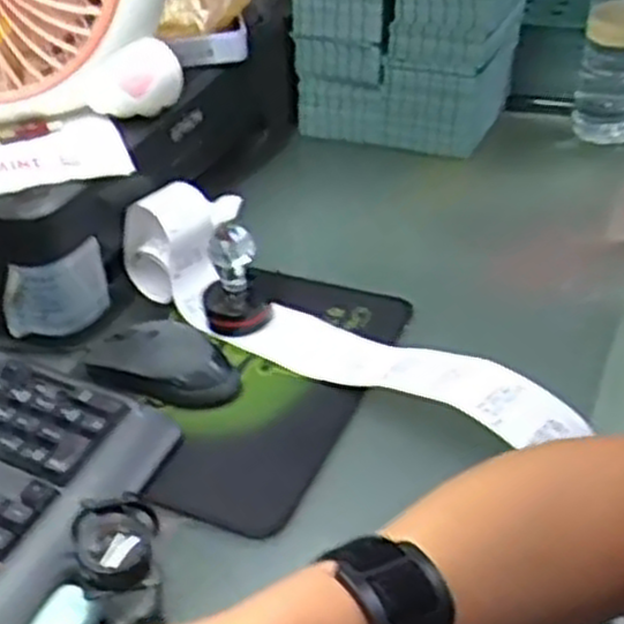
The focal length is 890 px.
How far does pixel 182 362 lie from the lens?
1.990 feet

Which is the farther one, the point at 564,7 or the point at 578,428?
the point at 564,7

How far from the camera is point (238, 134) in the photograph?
0.871m

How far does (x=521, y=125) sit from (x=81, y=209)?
465 mm

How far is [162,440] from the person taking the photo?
557mm

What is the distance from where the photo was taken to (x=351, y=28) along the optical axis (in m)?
0.834

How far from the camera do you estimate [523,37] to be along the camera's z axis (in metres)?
0.904

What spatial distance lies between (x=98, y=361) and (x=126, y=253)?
4.21 inches

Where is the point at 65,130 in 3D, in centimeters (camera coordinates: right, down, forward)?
(-18.6, -13.6, 66.9)

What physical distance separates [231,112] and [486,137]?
24.7 cm

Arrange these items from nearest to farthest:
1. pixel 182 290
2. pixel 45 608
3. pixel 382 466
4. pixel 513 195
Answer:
pixel 45 608 → pixel 382 466 → pixel 182 290 → pixel 513 195

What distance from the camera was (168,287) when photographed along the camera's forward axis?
67.9 cm

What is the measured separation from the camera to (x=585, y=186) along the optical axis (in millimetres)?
815

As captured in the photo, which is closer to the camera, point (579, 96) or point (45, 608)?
point (45, 608)

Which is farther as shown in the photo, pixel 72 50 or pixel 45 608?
pixel 72 50

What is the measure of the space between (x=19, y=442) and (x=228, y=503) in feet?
0.447

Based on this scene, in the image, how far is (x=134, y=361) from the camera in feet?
1.987

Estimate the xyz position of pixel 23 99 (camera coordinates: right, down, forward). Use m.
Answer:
(-0.213, -0.156, 0.654)

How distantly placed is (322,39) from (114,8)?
0.269m

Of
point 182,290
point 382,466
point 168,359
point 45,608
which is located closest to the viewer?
point 45,608

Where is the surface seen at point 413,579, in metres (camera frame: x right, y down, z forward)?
(0.035, 0.092, 0.306)

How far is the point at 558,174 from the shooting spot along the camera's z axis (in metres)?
0.834

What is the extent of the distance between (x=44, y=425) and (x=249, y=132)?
41.7 centimetres
